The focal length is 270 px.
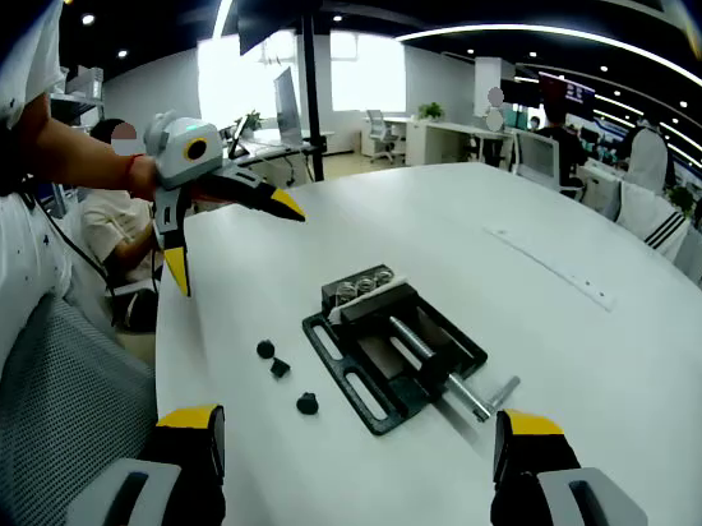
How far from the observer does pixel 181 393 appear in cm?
21.3

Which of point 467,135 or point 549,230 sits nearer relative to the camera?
point 549,230

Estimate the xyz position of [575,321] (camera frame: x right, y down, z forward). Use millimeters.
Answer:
(304, 72, 269)

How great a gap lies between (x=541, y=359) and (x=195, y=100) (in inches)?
181.23

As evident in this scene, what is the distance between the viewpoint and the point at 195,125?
0.729ft

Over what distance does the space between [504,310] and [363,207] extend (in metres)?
0.376

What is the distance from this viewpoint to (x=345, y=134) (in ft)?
14.190

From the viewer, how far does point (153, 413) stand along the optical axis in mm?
200

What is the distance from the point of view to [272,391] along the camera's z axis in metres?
0.223

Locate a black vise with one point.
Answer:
[393,349]

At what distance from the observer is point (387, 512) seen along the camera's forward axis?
129 mm

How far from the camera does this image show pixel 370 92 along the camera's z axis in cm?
407.4

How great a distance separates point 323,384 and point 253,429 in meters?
0.077

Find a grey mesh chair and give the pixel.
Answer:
(47,406)

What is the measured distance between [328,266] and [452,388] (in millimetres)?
255

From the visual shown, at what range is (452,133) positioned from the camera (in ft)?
11.189

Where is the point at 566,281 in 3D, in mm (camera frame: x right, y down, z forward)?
(352, 23, 341)

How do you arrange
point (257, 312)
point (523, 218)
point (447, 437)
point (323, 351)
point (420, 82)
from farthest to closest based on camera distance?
1. point (420, 82)
2. point (523, 218)
3. point (257, 312)
4. point (323, 351)
5. point (447, 437)

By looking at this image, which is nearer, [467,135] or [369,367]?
[369,367]
